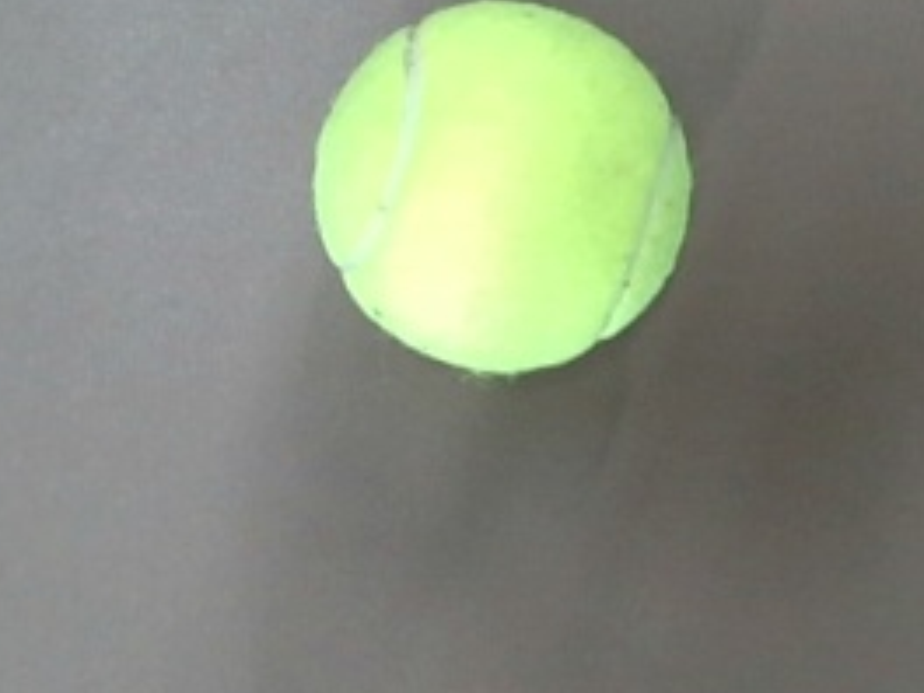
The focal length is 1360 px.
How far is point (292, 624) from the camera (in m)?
0.286
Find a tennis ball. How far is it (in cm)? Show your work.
Pixel: (498, 155)
Opposite edges: (343, 273), (663, 98)
Apparent size = sqrt((663 - 343)^2 + (273 - 98)^2) = 365 px
Real size ≈ 6.3 cm
Depth = focal length * real size / apparent size = 1360 * 6.3 / 365 = 23.5 cm
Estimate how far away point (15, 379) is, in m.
0.277
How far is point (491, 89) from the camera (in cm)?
22.6
